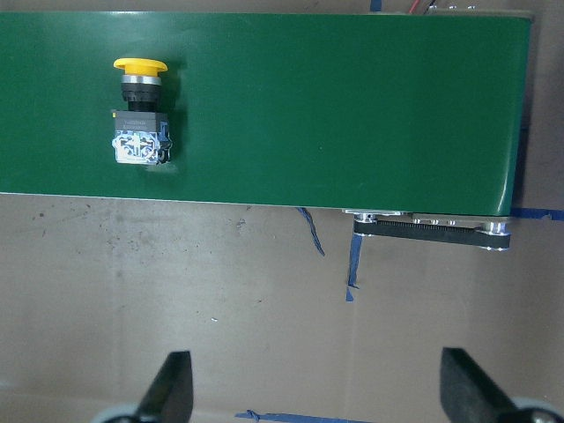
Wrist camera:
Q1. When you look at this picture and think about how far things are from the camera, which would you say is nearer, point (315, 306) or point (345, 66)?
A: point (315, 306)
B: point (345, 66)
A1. B: point (345, 66)

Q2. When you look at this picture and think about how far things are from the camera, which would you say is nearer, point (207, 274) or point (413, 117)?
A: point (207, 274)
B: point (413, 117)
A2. B: point (413, 117)

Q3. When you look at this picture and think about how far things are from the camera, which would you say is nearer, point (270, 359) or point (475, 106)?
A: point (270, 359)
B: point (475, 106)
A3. B: point (475, 106)

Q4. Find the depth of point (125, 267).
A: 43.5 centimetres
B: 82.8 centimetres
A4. A: 43.5 centimetres

